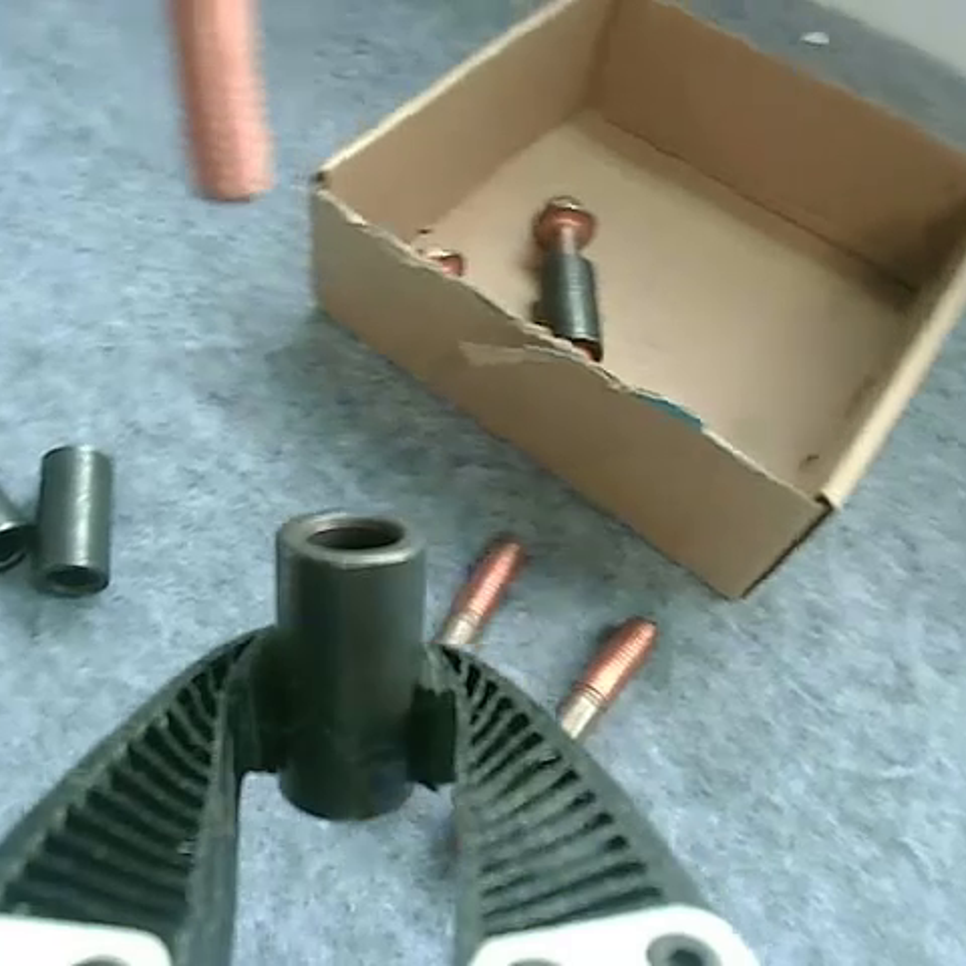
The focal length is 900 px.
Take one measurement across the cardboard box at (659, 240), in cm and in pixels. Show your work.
Physical size ≈ 15.5 cm
Opposite edges: (434, 84), (902, 409)
Size in pixels = √((902 - 434)² + (409 - 84)²) = 570 px
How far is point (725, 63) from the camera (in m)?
0.308
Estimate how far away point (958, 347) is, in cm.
30.7
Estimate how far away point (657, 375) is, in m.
0.283
